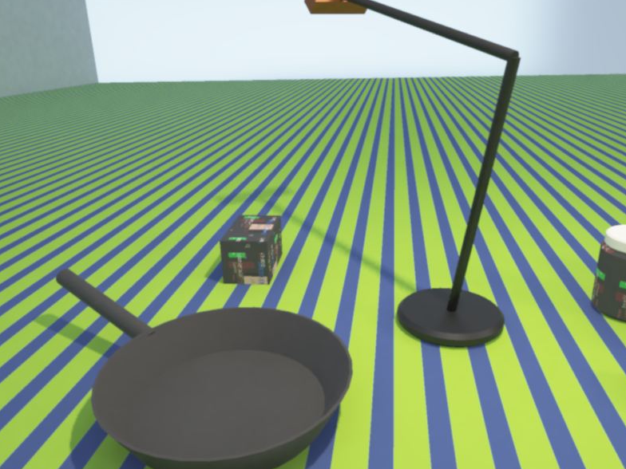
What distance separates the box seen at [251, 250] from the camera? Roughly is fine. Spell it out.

Seventy-five centimetres.

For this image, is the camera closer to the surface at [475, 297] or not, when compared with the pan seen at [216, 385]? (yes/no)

No.

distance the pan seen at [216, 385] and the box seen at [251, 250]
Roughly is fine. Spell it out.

Twenty-five centimetres.

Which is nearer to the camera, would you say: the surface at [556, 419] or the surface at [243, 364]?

The surface at [556, 419].

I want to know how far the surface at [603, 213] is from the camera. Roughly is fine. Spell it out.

One hundred four centimetres.

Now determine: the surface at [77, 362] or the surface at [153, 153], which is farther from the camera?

The surface at [153, 153].

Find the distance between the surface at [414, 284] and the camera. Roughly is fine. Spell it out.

Seventy-six centimetres.

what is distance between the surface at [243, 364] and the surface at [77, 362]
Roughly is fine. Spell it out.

Nineteen centimetres.

